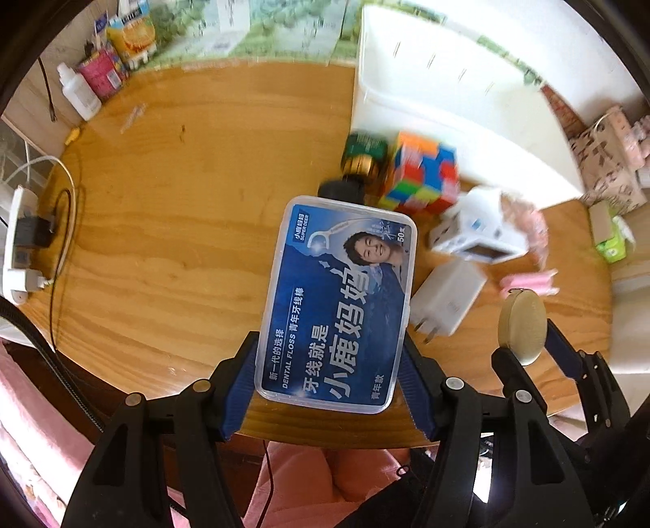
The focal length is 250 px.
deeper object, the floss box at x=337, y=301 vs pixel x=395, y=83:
pixel x=395, y=83
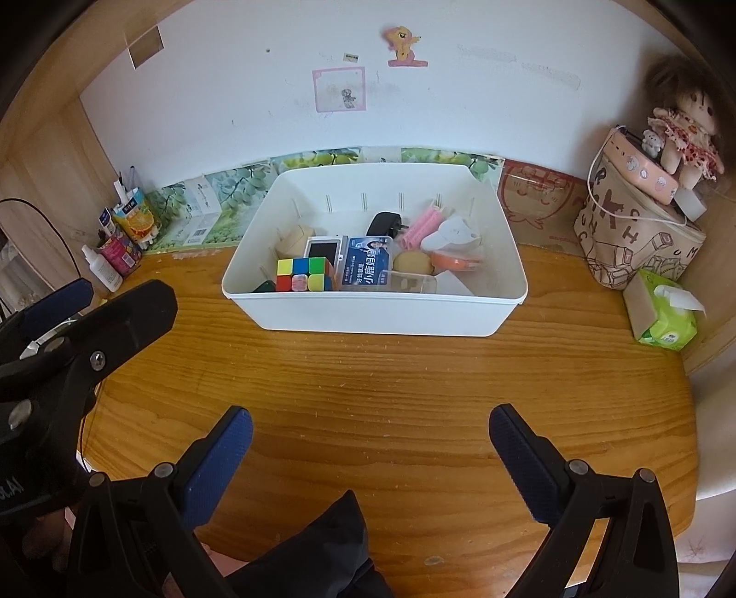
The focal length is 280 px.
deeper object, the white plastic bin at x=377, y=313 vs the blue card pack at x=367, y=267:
the blue card pack
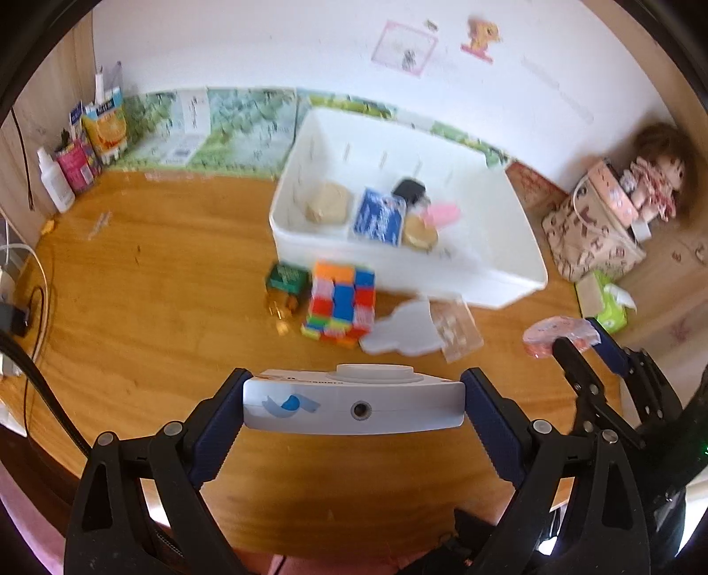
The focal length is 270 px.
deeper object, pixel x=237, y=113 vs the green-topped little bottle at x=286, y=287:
pixel x=237, y=113
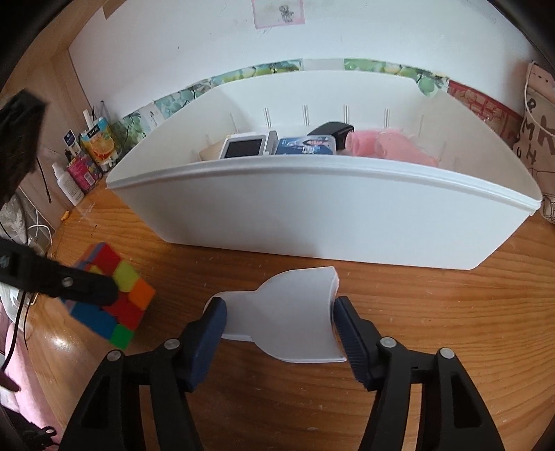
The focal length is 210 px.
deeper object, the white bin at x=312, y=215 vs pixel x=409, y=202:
the white bin at x=312, y=215
